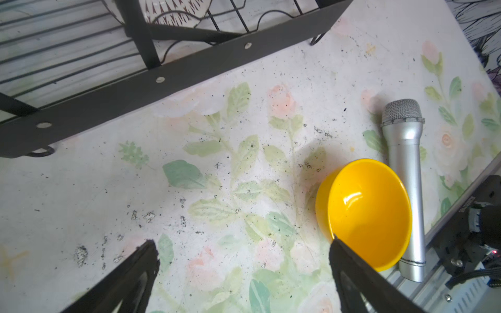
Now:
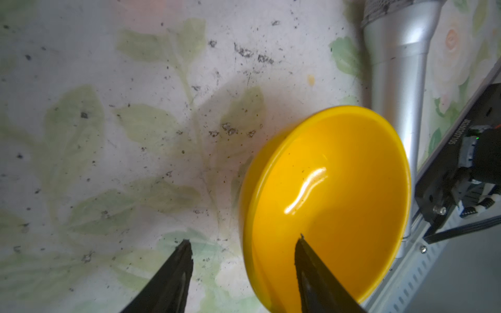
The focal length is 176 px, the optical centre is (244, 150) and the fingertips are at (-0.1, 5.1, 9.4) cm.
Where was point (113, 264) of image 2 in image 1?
[245, 219]
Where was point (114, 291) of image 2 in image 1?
[242, 235]
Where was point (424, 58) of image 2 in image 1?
[418, 147]
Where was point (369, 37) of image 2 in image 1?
[385, 132]
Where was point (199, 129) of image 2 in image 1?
[294, 162]
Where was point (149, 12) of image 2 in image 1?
[283, 110]
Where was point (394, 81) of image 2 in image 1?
[401, 156]
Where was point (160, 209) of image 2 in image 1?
[270, 197]
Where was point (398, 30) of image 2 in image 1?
[400, 131]
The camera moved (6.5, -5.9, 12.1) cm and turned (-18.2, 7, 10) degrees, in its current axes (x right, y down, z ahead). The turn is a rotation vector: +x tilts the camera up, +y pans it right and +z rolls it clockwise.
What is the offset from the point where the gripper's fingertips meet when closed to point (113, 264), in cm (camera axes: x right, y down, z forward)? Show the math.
In image 1: (245, 219)
Lens distortion: small
Corrected for the turn = (245, 219) rotated by (18.2, -7, -10) degrees = (231, 161)
Shift in x = 231 - 113 = 118 px
Pixels from centre = 231 - 244 = -13 px
Depth = (focal length * move right - pixels from centre * move ahead) / shift = (176 * 6.5 - (-13) * 12.1) / 118 = (1144 - (-157.3)) / 118 = 1301.3 / 118 = 11.0 cm
Right of the camera: about -8.2 cm
Down from the camera: about 6.7 cm
Offset = (right, down, depth) - fingertips = (-8.2, 6.7, 11.0) - (-0.1, 5.1, 9.4) = (-8.1, 1.6, 1.6) cm
Between the fingers? no
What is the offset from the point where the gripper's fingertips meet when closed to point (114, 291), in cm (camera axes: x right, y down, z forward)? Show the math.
In image 1: (242, 235)
Lens distortion: small
Corrected for the turn = (242, 235) rotated by (18.2, -7, -10) degrees = (230, 175)
Shift in x = 230 - 114 = 116 px
Pixels from centre = 230 - 244 = -14 px
Depth = (focal length * move right - pixels from centre * move ahead) / shift = (176 * 6.5 - (-14) * 12.1) / 116 = (1144 - (-169.4)) / 116 = 1313.4 / 116 = 11.3 cm
Right of the camera: about -8.4 cm
Down from the camera: about 8.5 cm
Offset = (right, down, depth) - fingertips = (-8.4, 8.5, 11.3) - (-0.1, 5.1, 9.4) = (-8.3, 3.4, 1.9) cm
Between the fingers? no
